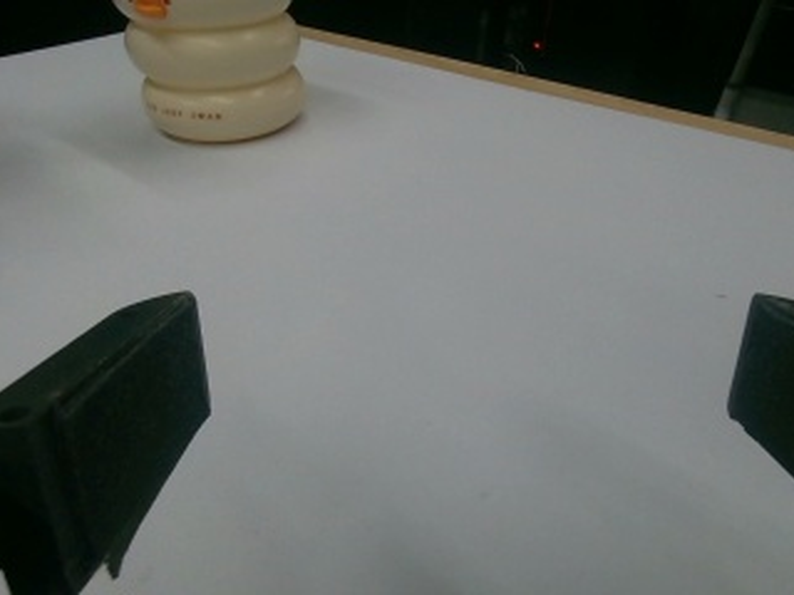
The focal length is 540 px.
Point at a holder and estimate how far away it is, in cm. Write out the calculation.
Position in the image: (219, 68)
Edge pixels: (140, 71), (298, 71)
Span in the image = 298 − 140 = 158 px
Actual span ≈ 9.3 cm
Distance = focal length × actual span / span in the image = 540 × 9.3 / 158 = 31.8 cm
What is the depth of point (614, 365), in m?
0.190
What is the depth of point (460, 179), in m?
0.302
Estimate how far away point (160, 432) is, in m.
0.075
